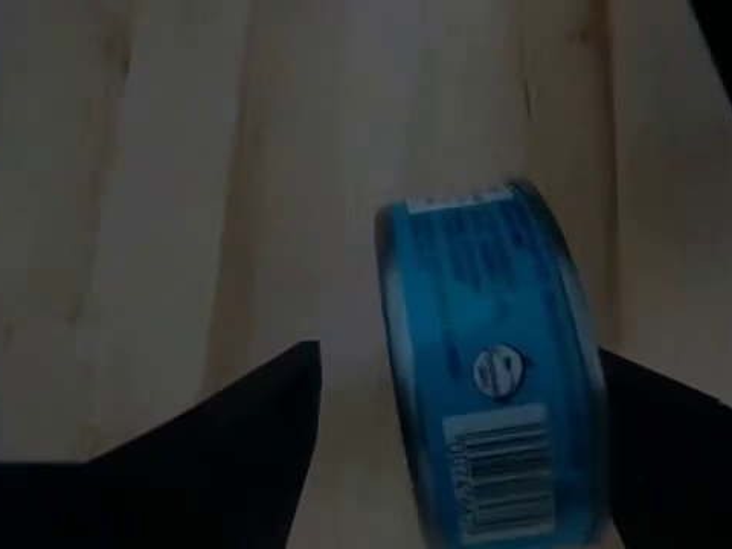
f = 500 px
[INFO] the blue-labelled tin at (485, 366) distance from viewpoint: 7.5 cm
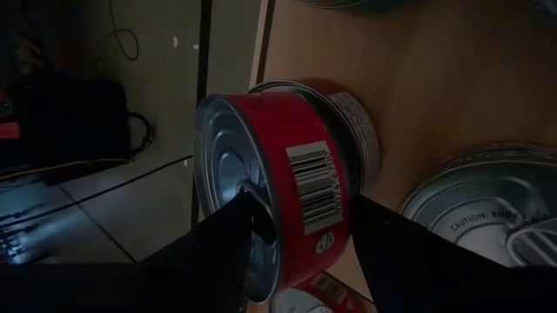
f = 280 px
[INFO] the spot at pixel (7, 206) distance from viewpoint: 365.7 cm
